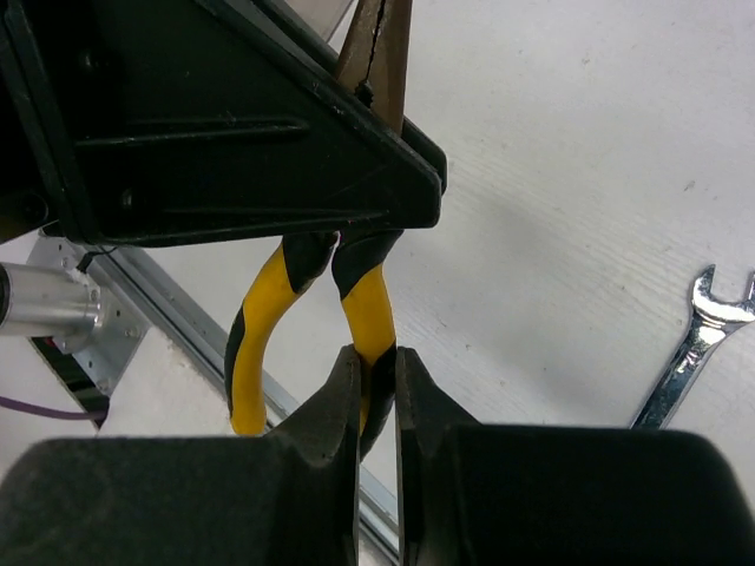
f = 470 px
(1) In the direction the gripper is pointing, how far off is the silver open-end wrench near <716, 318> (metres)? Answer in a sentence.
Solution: Along the tool axis, the silver open-end wrench near <716, 318> sits beyond the tool tip by 0.069 m.
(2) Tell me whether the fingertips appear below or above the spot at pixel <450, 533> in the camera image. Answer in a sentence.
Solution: In the camera image, the fingertips are above the spot at pixel <450, 533>.
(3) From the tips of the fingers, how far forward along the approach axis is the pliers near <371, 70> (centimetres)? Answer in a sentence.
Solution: Along the tool axis, the pliers near <371, 70> sits beyond the tool tip by 2.8 cm.
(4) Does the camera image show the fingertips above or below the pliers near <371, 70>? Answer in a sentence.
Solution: The fingertips appear below the pliers near <371, 70> in the camera image.
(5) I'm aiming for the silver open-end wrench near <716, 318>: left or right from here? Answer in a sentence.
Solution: For alignment with the silver open-end wrench near <716, 318>, the direction of travel is right.
